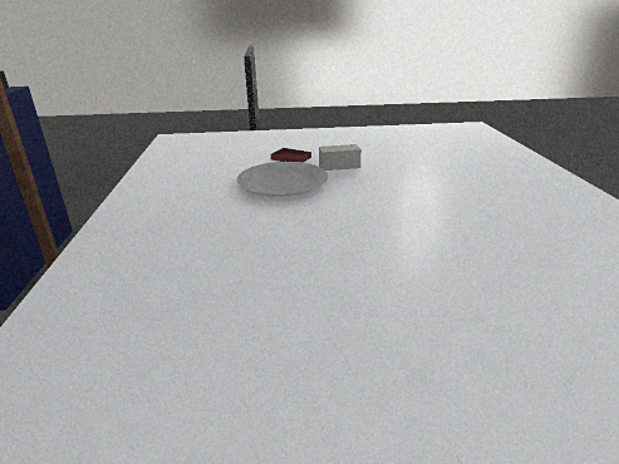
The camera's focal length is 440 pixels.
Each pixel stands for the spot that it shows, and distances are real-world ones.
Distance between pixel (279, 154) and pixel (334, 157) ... 20 centimetres
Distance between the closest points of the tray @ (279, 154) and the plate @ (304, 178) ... 2 centimetres
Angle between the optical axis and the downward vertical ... 62°
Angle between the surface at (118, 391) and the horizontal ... 0°
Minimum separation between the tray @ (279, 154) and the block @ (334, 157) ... 5 centimetres
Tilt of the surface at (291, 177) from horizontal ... 1°
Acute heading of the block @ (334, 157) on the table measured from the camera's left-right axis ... 9°
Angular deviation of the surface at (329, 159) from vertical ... 0°
